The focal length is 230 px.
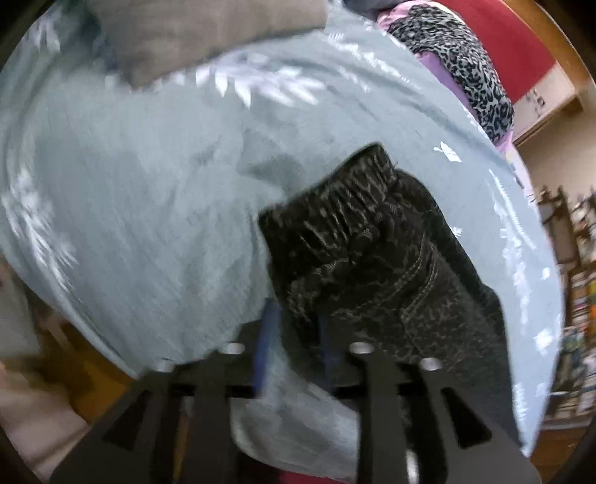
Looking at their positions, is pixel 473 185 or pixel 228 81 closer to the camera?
pixel 228 81

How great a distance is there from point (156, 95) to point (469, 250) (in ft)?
1.40

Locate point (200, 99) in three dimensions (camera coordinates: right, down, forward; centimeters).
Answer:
(-9.4, -14.3, 17.8)

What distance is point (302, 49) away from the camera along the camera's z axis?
257mm

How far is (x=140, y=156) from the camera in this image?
128mm

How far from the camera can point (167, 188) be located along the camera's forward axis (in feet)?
0.43

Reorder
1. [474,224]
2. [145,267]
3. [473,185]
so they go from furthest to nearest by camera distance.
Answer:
[473,185] > [474,224] > [145,267]

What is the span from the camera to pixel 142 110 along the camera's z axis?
14.3 centimetres

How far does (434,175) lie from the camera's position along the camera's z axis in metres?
0.27

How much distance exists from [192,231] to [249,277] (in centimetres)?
4.5

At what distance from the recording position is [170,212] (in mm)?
126

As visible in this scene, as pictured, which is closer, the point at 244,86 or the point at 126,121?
the point at 126,121

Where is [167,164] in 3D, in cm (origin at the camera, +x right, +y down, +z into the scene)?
(-9.1, -5.7, 13.7)

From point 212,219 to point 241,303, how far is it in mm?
56

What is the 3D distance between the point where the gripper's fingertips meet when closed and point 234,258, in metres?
0.04

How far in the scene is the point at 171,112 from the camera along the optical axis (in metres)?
0.16

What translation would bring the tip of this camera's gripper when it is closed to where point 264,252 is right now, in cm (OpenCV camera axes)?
(-1.9, -3.0, 1.3)

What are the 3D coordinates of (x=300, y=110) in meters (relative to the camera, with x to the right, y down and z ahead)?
(0.005, -0.142, 0.212)

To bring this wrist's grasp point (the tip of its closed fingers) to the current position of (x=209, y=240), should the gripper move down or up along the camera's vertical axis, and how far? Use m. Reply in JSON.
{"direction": "up", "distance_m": 0.037}

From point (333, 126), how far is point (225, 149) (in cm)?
12.1

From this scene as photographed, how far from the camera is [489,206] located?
1.091 ft

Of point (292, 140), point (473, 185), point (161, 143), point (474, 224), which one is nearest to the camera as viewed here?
point (161, 143)

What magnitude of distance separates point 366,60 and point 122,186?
1.487 feet

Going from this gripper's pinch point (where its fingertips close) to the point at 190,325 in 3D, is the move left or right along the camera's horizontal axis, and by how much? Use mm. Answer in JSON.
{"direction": "left", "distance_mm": 60}

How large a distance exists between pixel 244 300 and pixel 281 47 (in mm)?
339

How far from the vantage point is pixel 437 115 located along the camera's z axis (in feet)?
1.10

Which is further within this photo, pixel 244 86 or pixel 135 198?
pixel 244 86
